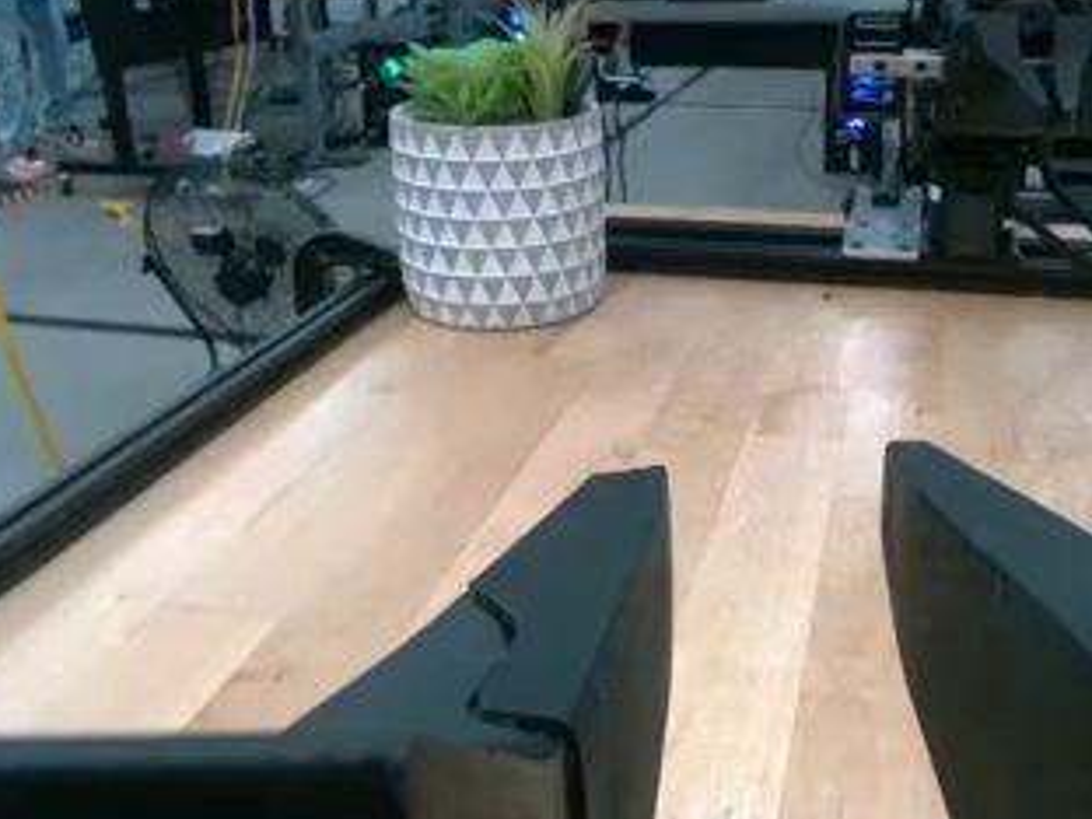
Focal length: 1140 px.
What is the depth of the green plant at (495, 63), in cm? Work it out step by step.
Physical size ≈ 11.1 cm
Edge pixels: (406, 69), (588, 58)
Size in the image = √((588 − 406)² + (69 − 58)²) = 182 px
Distance = focal length × physical size ÷ size in the image = 1140 × 11.1 ÷ 182 = 69.5 cm
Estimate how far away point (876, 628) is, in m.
0.408
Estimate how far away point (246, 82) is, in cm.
449.2
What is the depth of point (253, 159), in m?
4.314
